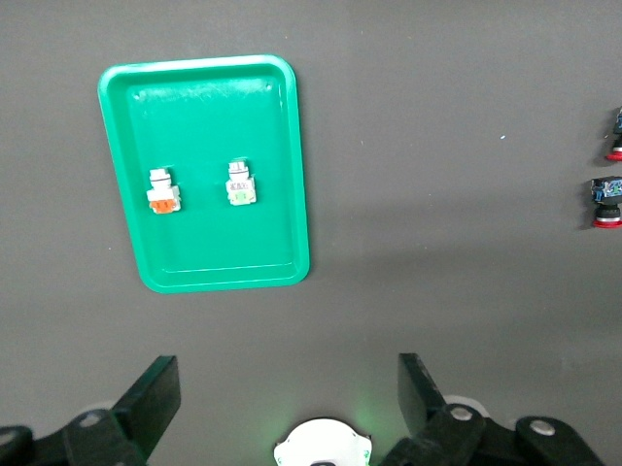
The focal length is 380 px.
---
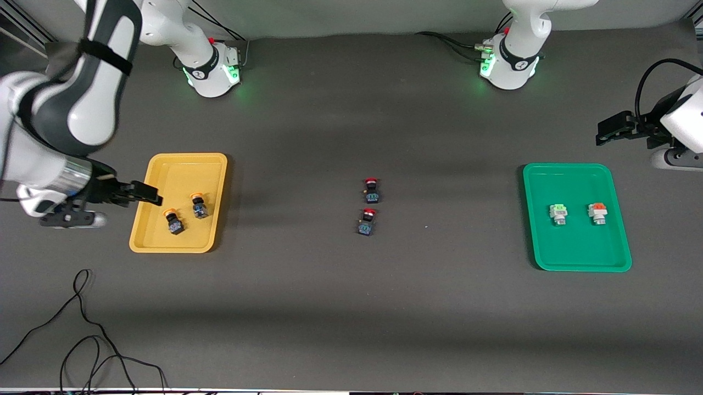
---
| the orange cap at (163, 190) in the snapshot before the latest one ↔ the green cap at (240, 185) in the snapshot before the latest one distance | 4.4 inches |
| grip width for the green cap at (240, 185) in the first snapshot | 1.6 inches |
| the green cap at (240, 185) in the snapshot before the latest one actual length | 2.5 inches |
